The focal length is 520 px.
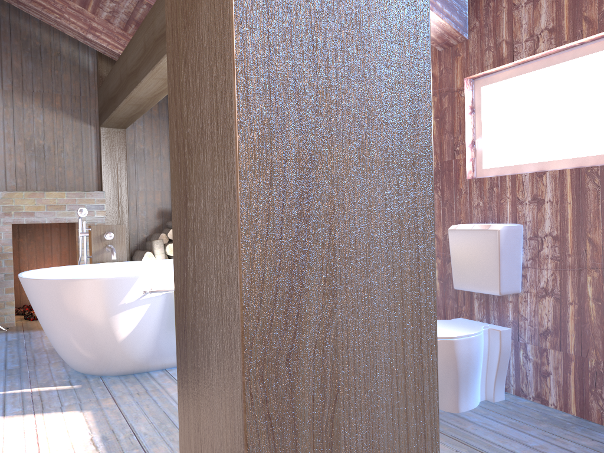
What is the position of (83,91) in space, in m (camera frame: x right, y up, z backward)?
(-2.30, 1.42, -5.52)

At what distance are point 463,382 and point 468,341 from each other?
21cm

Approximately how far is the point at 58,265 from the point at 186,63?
21.4ft

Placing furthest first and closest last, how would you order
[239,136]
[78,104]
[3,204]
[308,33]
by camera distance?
1. [78,104]
2. [3,204]
3. [308,33]
4. [239,136]

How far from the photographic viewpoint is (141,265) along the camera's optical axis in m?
4.25

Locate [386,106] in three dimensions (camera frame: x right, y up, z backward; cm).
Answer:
(10, 14, -60)

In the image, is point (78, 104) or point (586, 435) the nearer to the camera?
point (586, 435)

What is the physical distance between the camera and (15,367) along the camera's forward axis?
3570 millimetres

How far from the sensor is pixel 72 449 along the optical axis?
88.8 inches

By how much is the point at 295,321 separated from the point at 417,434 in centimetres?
22

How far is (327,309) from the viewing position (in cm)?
56

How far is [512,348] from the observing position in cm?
277

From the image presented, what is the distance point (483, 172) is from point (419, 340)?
8.43 feet

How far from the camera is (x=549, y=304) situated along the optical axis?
2.57 meters

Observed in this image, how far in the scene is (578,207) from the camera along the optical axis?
7.94 feet

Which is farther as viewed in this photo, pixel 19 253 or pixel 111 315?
pixel 19 253

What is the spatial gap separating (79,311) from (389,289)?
287 cm

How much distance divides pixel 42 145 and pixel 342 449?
5564 mm

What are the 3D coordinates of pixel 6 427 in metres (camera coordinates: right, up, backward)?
(-1.42, -0.97, -2.51)

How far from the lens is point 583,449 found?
2.12 meters

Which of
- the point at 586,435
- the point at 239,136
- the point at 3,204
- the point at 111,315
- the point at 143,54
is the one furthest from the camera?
the point at 3,204

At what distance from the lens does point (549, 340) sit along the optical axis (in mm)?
2575

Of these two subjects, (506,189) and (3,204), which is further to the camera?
(3,204)
